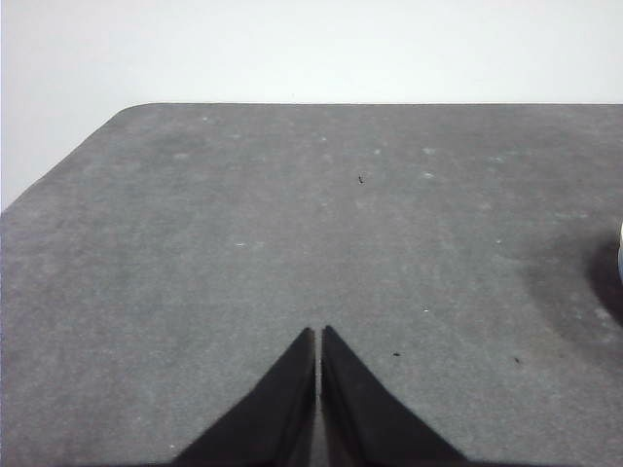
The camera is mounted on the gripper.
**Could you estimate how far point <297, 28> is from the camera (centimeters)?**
64.6

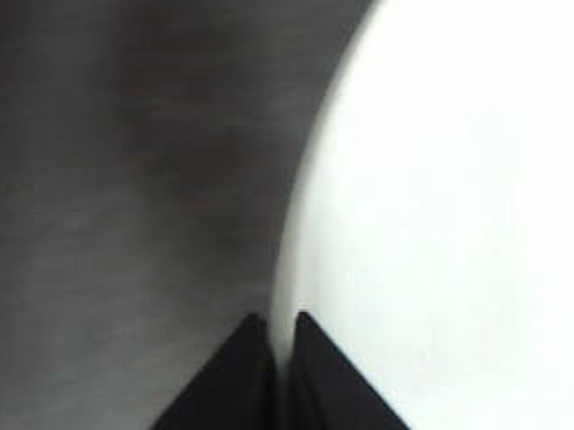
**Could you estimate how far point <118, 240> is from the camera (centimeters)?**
26.4

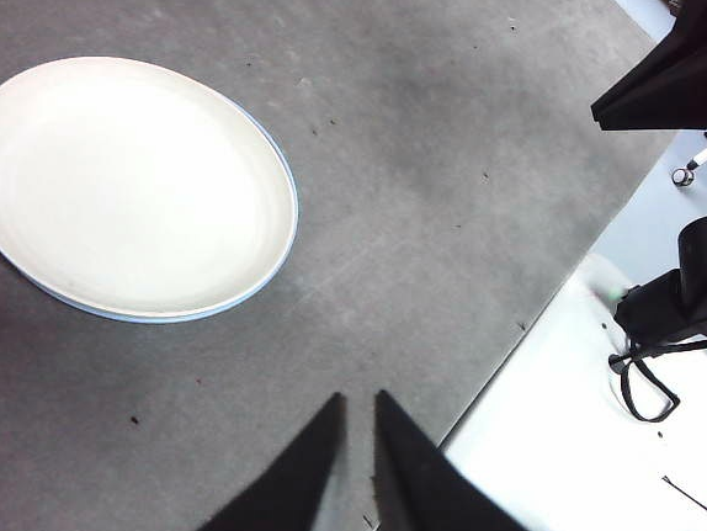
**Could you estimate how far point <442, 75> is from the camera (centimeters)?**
60.8

